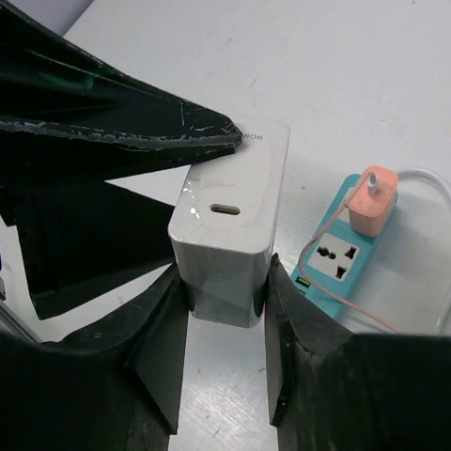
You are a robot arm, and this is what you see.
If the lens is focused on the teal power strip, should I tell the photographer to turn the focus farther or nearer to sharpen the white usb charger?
Nearer.
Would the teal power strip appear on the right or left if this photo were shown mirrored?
Left.
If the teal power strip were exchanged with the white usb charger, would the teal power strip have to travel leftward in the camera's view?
Yes.
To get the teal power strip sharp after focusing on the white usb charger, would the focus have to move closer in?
No.
